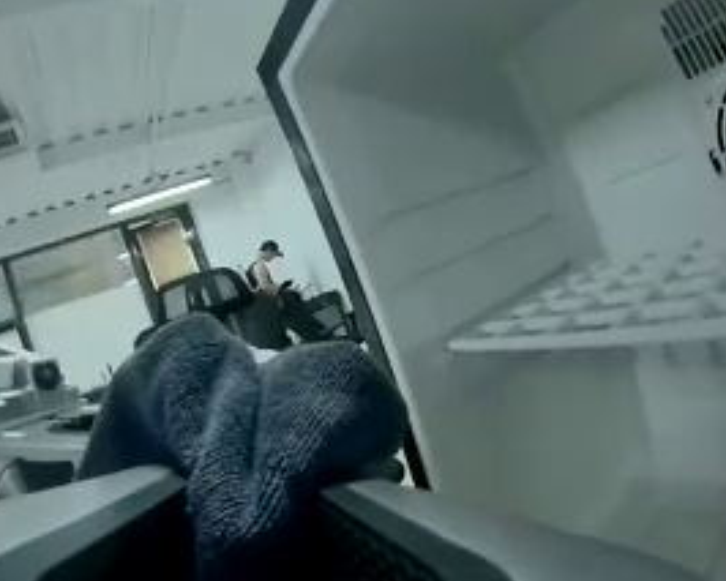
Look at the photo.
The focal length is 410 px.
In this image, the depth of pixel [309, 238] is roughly 393.3 centimetres.
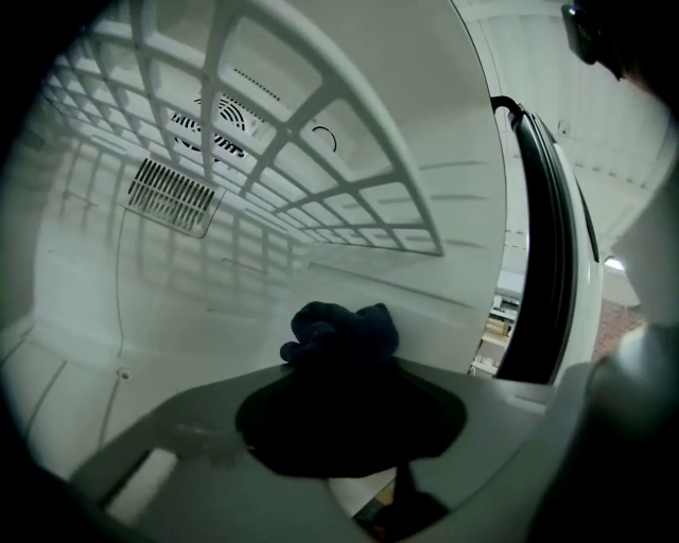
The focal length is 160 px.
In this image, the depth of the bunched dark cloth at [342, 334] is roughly 8.7 centimetres.
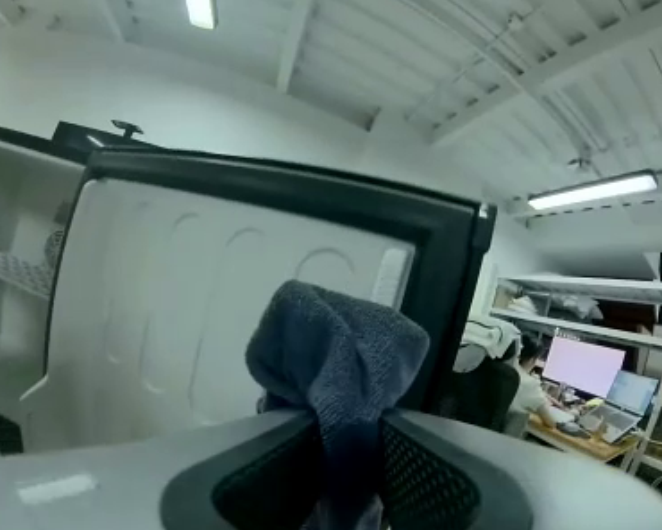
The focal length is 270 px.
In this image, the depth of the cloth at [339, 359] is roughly 10.2 centimetres.
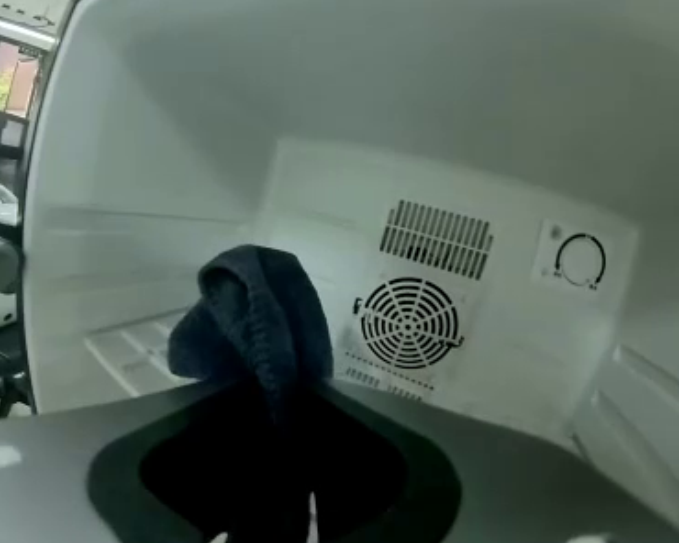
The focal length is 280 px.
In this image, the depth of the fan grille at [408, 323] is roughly 23.6 centimetres.
